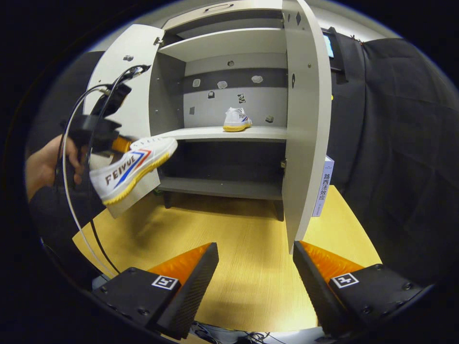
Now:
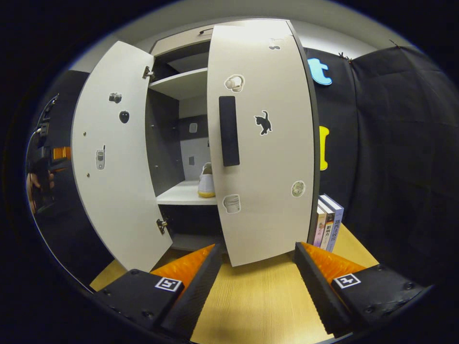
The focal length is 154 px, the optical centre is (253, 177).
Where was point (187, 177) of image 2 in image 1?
[186, 125]
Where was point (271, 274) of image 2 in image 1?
[250, 225]
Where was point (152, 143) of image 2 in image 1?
[156, 92]
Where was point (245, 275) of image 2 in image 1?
[225, 223]
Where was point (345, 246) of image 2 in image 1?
[336, 211]
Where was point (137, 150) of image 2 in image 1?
[140, 96]
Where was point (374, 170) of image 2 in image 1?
[378, 142]
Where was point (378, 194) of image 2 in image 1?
[380, 168]
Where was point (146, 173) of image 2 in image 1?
[146, 116]
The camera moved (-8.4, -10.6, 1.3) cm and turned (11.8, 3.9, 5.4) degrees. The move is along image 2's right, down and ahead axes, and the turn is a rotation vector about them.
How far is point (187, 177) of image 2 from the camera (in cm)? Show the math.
Same point in image 1: (186, 125)
Lens distortion: too large to triangulate
Estimated depth ≈ 69.4 cm
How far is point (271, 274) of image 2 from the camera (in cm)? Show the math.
Same point in image 1: (250, 225)
Lens distortion: too large to triangulate
Estimated depth ≈ 45.9 cm
